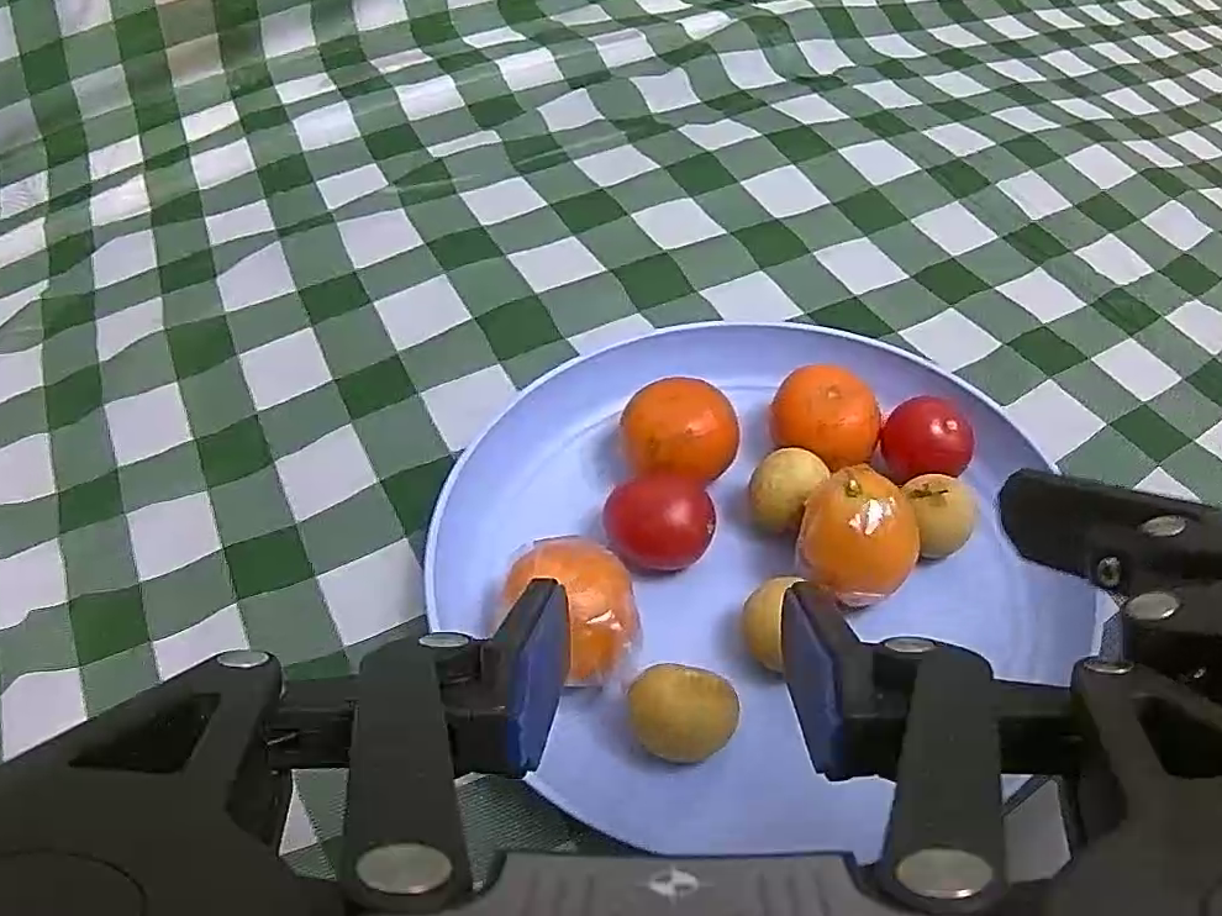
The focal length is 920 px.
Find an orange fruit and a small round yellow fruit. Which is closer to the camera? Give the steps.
Orange fruit: at (825, 410), depth ≈ 29.6 cm
Small round yellow fruit: at (680, 706), depth ≈ 21.8 cm
Compare the depths: 21.8 < 29.6
Answer: small round yellow fruit
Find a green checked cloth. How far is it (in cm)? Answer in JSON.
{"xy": [283, 4], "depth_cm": 49.1}
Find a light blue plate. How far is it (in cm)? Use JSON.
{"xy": [543, 467], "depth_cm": 29.9}
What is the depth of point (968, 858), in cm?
6.0
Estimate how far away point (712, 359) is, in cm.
33.0
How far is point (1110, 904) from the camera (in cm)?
5.2
